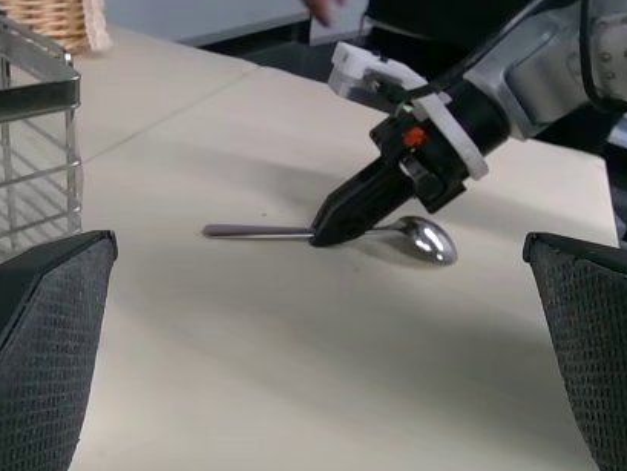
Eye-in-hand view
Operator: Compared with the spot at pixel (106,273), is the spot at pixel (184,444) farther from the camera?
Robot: yes
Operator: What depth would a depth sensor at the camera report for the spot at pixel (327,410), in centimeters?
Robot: 27.7
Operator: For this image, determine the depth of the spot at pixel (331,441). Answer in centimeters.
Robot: 26.3
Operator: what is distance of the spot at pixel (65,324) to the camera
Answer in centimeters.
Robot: 7.7
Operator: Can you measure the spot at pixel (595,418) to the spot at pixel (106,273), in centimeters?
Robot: 7.5
